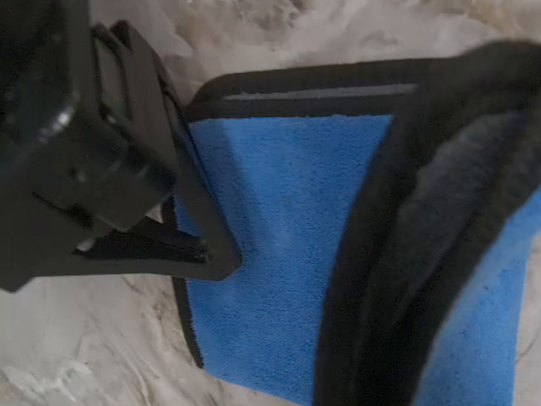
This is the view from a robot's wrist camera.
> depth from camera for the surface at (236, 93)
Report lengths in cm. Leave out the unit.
21.6
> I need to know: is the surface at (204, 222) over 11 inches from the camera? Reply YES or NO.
NO
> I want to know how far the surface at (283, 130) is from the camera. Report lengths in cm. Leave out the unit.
19.5
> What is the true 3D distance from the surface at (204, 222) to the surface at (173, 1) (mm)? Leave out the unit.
114
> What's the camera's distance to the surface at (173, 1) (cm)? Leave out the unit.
23.9
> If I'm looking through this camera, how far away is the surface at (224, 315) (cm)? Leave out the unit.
22.9
